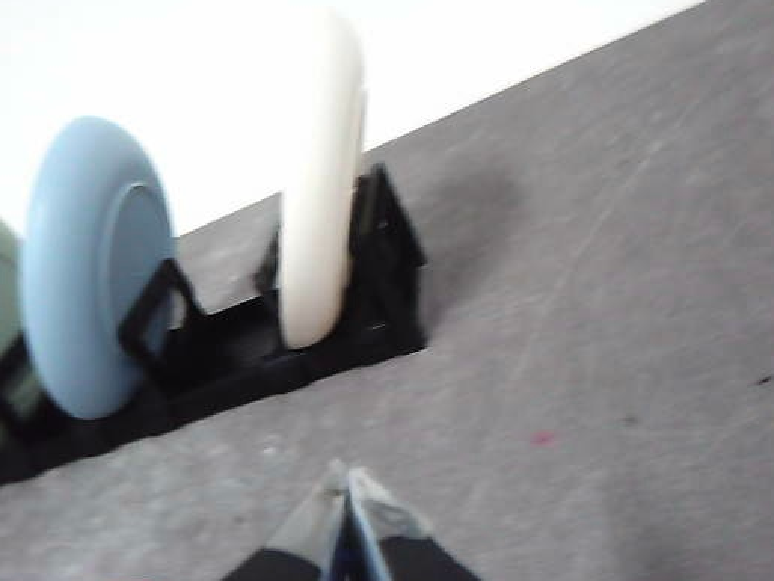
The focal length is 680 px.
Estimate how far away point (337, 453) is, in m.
0.363
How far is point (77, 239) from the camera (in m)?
0.365
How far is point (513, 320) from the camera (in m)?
0.383
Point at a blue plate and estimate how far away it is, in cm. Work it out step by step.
Pixel: (100, 234)
Endpoints: (58, 403), (125, 133)
Size in pixels = √((125 − 58)² + (403 − 133)²) = 278 px
Physical size ≈ 16.6 cm
Depth = focal length × physical size ÷ size in pixels = 680 × 16.6 ÷ 278 = 40.6 cm
